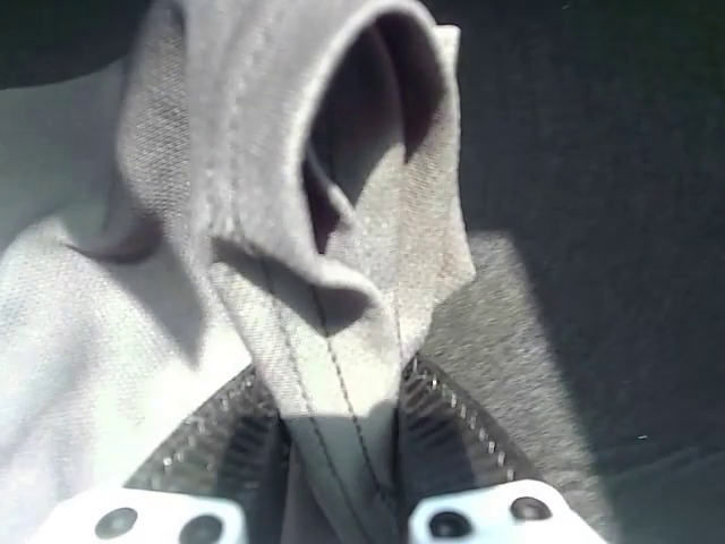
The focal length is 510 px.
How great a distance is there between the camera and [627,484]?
0.645ft

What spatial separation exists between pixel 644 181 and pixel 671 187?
0.038 ft

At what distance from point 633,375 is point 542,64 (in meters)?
0.124

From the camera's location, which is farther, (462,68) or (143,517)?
(462,68)

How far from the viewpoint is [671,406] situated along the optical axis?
20.0 cm

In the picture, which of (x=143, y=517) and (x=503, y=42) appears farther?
(x=503, y=42)

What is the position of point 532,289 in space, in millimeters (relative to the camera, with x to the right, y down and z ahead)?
(67, 9, 194)

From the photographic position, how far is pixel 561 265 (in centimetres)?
19.6

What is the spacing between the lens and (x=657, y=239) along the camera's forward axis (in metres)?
0.201

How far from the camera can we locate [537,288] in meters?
0.194

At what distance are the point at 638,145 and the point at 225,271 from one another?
173mm

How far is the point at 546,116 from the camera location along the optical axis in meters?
0.196

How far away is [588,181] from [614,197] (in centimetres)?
1.2

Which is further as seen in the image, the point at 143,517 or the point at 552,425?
the point at 552,425

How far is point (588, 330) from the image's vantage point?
0.197 m

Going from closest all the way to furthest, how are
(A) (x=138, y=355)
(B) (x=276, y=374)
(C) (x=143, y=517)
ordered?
(C) (x=143, y=517) < (B) (x=276, y=374) < (A) (x=138, y=355)

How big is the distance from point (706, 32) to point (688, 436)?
0.161m

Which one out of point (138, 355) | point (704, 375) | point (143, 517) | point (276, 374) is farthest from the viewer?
point (704, 375)

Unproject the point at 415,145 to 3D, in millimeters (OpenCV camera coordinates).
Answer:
(14, -28, 121)

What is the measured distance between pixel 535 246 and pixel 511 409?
6.1cm

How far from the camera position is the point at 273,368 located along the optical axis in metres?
0.107

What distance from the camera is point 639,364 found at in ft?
0.652

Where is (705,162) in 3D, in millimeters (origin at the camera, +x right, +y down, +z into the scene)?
(138, -40, 204)
